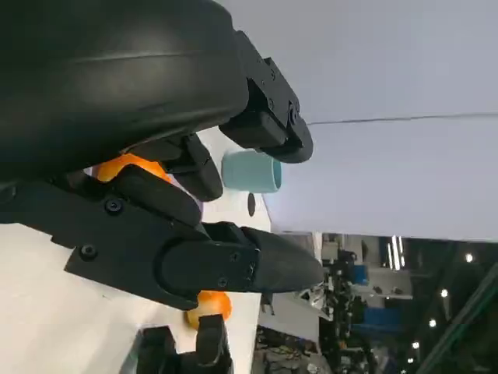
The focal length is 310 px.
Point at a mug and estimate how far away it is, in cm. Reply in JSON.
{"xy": [250, 171], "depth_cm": 53.2}
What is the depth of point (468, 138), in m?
0.539
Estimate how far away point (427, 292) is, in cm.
409.6
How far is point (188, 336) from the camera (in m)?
0.422
